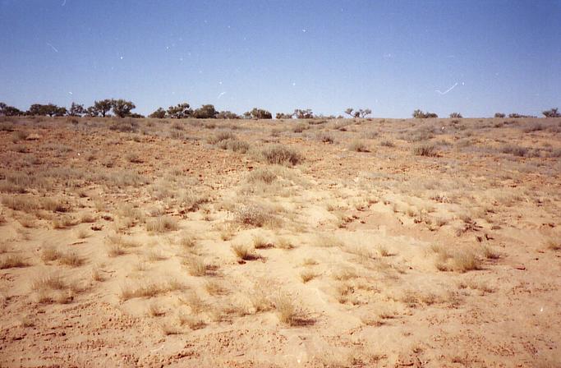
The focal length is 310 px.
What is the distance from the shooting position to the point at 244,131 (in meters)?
21.9

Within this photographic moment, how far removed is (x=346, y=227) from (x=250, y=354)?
412 centimetres

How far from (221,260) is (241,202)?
2757mm

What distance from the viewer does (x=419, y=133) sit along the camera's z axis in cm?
2066

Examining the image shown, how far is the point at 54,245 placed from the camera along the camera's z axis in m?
5.62

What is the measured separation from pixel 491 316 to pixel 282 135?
57.0 ft

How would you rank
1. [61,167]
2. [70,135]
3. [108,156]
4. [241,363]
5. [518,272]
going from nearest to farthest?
1. [241,363]
2. [518,272]
3. [61,167]
4. [108,156]
5. [70,135]

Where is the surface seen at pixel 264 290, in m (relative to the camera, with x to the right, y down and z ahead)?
(-0.22, 1.51, 4.44)

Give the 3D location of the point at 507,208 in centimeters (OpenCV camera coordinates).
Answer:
(566, 60, 779)

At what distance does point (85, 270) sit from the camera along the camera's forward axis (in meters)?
4.92

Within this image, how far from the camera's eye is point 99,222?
6785 millimetres

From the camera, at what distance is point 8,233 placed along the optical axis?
19.6 ft

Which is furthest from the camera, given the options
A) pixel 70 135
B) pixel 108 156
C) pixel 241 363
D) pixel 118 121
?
pixel 118 121

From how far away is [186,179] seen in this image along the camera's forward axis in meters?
9.93

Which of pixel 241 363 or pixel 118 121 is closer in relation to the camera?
pixel 241 363

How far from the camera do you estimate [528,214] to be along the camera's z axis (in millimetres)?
7305

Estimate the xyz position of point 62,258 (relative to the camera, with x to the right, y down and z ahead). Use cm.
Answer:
(-353, 120, 506)

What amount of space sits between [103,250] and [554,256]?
790cm

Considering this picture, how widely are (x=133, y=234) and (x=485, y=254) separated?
6541 millimetres

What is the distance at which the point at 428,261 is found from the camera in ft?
17.3

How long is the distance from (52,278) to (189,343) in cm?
260

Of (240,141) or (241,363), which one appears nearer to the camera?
(241,363)

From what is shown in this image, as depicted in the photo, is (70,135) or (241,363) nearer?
(241,363)
